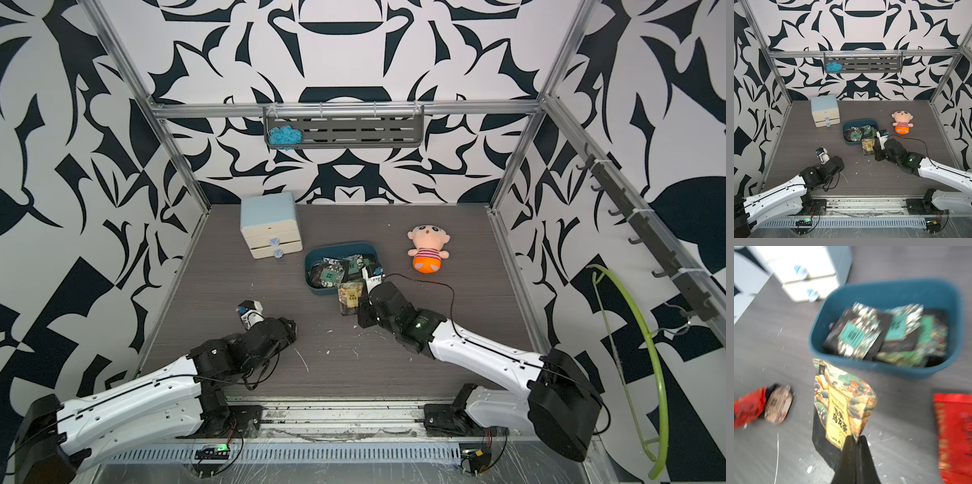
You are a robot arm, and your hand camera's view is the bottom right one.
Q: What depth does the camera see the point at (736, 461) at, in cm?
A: 27.9 centimeters
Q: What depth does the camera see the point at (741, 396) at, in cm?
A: 34.8 centimeters
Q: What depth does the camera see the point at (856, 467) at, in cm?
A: 6.7 centimeters
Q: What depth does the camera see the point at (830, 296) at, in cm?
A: 28.5 centimeters
